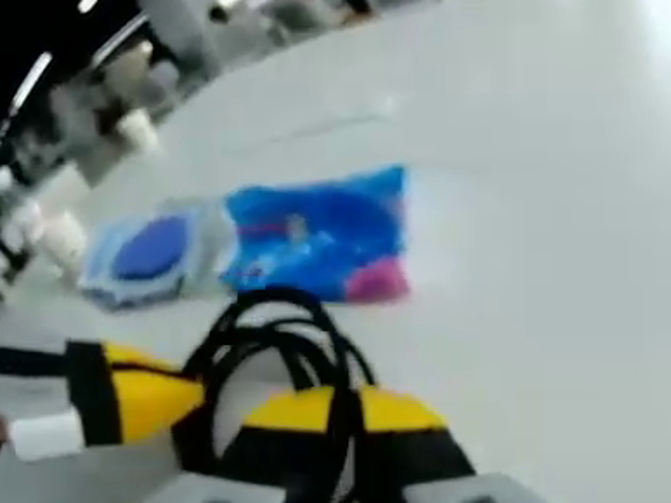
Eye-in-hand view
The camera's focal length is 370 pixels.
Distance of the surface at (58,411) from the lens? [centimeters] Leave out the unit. 10.0
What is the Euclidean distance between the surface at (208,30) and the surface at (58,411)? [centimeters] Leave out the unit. 302.8
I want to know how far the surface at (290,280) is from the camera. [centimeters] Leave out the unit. 22.2
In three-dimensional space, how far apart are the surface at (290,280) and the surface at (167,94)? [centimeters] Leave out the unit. 291.7
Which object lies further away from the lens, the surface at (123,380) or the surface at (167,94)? surface at (167,94)
